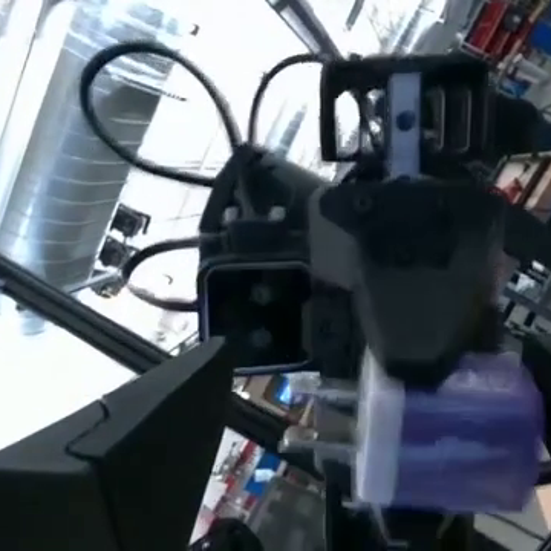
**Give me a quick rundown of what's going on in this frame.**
The view is tilted and looks past a dark gripper jaw at black robot hardware with looping cables. A blurry purple and white object with metal prongs is at the lower right. Behind it are a bright ceiling with a large silver duct and cluttered shelves.

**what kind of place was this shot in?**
A cluttered workshop or lab

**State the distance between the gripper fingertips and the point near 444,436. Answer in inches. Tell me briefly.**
0.8 inches from the fingertips.

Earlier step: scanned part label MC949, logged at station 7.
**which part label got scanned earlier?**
The scanned part label was MC949.

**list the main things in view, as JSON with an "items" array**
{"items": ["black gripper jaw", "black robot hardware", "black cables", "purple and white object with metal prongs", "silver ceiling duct", "cluttered shelves"]}

